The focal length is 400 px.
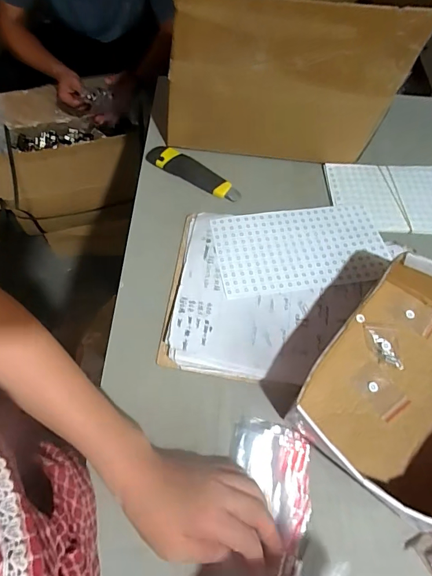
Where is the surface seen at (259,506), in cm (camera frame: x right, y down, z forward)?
(3.6, 19.6, 39.2)

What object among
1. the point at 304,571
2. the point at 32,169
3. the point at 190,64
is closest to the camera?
the point at 304,571

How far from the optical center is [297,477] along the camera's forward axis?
432 millimetres

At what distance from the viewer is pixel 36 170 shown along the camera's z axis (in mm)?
935

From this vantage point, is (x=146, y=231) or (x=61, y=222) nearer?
(x=146, y=231)

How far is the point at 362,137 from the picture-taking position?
55.2cm

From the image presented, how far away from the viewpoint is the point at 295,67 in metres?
0.459

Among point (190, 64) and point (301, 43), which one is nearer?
point (301, 43)

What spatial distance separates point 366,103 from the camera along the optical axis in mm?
502

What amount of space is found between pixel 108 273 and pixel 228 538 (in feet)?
3.498

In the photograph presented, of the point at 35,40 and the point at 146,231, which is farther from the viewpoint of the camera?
the point at 35,40

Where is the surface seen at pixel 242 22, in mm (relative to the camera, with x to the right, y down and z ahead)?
(28, -292, 412)

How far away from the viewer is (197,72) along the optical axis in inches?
18.98

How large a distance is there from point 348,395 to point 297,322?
0.095 metres

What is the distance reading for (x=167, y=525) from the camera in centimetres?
36.0

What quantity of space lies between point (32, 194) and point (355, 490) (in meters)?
0.947

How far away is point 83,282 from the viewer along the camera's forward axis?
1.331 meters

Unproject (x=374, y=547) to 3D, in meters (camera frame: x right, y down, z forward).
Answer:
(0.149, 0.247, 0.433)

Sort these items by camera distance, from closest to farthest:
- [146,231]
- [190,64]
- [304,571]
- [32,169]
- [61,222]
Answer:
[304,571] < [190,64] < [146,231] < [32,169] < [61,222]

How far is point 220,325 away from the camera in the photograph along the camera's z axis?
19.28 inches

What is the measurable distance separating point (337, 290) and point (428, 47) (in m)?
0.803

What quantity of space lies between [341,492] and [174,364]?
212 millimetres

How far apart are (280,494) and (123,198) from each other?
777 millimetres
